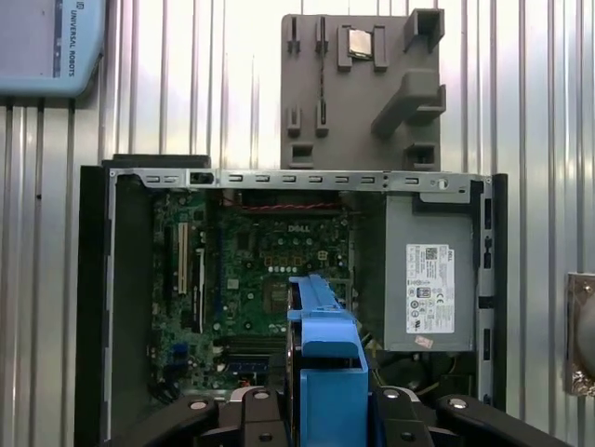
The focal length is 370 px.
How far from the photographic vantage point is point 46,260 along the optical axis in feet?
1.551

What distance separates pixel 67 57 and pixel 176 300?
32.4cm

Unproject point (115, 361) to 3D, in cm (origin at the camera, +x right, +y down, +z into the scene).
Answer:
(-15.6, 11.5, 31.6)

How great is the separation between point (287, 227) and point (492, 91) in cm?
33.0

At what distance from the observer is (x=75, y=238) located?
18.69 inches

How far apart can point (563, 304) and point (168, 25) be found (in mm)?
643

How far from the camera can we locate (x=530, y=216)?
1.595 feet

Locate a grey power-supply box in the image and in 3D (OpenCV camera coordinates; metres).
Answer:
(430,280), at (0.119, 0.045, 0.323)

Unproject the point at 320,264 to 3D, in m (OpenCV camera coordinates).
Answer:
(0.030, 0.044, 0.463)

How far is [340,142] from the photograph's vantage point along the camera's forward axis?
0.477 meters

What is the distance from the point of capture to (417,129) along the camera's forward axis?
481 mm

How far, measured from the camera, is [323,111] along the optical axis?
0.455 meters

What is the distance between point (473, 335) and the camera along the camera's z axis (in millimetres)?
321

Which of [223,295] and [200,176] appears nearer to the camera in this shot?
[200,176]

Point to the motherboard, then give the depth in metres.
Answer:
[270, 270], 0.454 metres

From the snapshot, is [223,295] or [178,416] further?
[223,295]

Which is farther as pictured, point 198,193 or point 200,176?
point 198,193

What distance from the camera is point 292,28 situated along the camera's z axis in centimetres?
46.4

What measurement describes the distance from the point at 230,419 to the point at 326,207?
23.1 centimetres

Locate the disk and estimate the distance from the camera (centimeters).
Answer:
[324, 364], 12.3 centimeters
